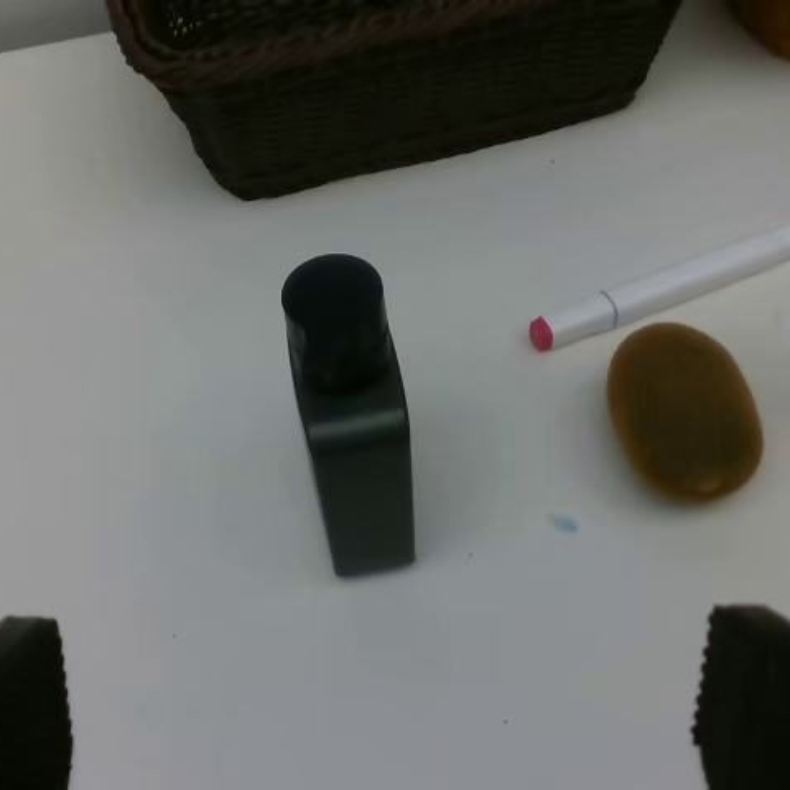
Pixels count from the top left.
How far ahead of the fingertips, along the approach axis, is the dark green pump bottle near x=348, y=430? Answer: 18.8 centimeters
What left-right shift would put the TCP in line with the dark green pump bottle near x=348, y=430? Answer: left by 0.4 centimeters
